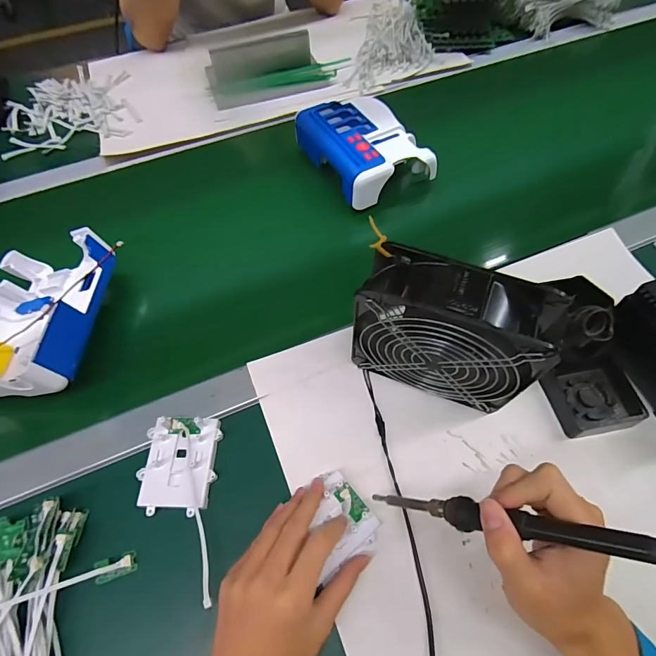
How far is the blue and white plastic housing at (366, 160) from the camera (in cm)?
56.3
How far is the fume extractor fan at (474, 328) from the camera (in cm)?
35.2
